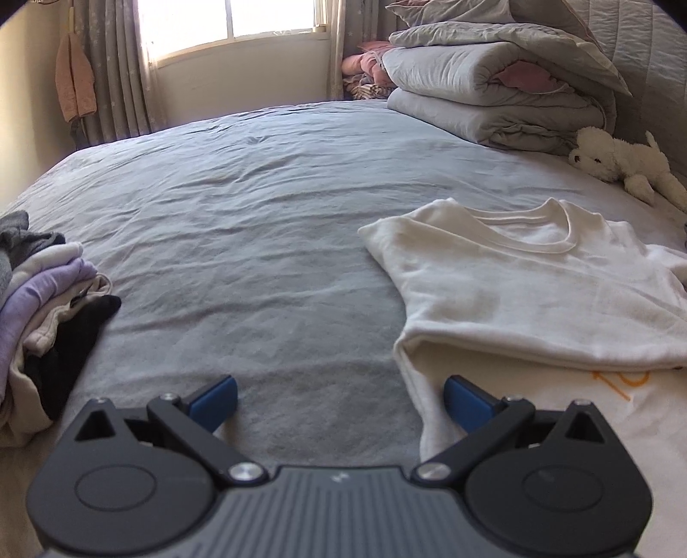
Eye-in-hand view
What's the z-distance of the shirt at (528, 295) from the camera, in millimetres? About 196 millimetres.
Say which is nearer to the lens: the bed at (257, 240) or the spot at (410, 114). The bed at (257, 240).
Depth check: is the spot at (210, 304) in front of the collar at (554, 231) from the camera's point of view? Yes.
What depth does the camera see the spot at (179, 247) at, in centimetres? About 27.0 centimetres.
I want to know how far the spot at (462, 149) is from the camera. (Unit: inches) About 20.3 inches.
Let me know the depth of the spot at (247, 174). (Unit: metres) About 0.422 metres.
